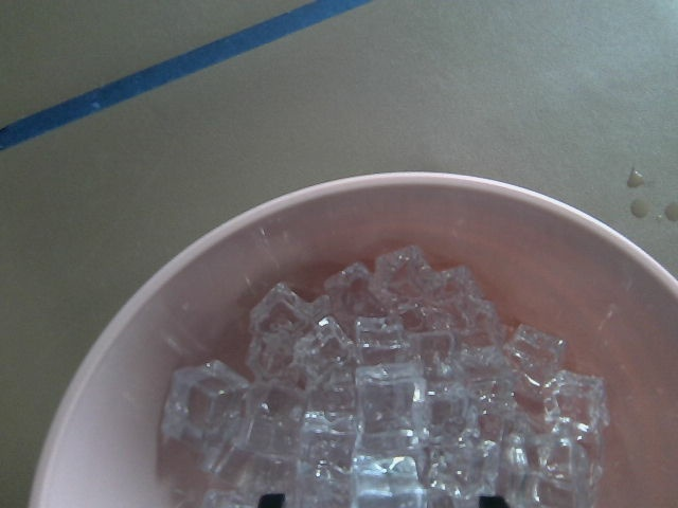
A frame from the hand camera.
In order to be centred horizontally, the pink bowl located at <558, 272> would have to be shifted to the left.
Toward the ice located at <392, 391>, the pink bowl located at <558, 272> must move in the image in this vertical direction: down.
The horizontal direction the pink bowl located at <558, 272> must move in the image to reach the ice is left.
